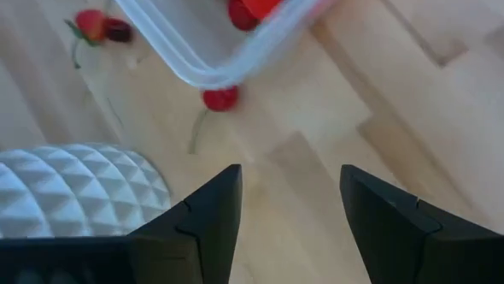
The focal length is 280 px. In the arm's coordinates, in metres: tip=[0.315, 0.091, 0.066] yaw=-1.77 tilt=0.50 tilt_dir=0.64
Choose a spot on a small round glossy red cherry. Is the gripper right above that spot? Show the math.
Small round glossy red cherry: pixel (220, 98)
Spot straight below the gripper: (333, 154)
Offset right in the picture ≈ -0.069 m
Offset up in the picture ≈ 0.036 m
Picture right, in the arm's axes = (cos(yaw), sin(yaw)) = (cos(-1.77), sin(-1.77)) = (-0.198, -0.980)
Picture up, in the arm's axes = (-sin(yaw), cos(yaw)) = (0.980, -0.198)
Move = offset right × picture right + offset up × picture up = -0.069 × (-0.198, -0.980) + 0.036 × (0.980, -0.198) = (0.049, 0.060) m
New position = tip + move = (0.315, 0.091) + (0.049, 0.060) = (0.364, 0.151) m
Length of the move = √(0.049² + 0.060²) = 0.077 m
Lined up (within 0.02 m)? 0.077 ≥ 0.02, so no
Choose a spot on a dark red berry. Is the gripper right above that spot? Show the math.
Dark red berry: pixel (118, 28)
Spot straight below the gripper: (333, 154)
Offset right in the picture ≈ -0.167 m
Offset up in the picture ≈ 0.095 m
Picture right, in the arm's axes = (cos(yaw), sin(yaw)) = (cos(-1.77), sin(-1.77)) = (-0.198, -0.980)
Picture up, in the arm's axes = (-sin(yaw), cos(yaw)) = (0.980, -0.198)
Move = offset right × picture right + offset up × picture up = -0.167 × (-0.198, -0.980) + 0.095 × (0.980, -0.198) = (0.126, 0.145) m
New position = tip + move = (0.315, 0.091) + (0.126, 0.145) = (0.441, 0.236) m
Length of the move = √(0.126² + 0.145²) = 0.192 m
Lined up (within 0.02 m)? 0.192 ≥ 0.02, so no
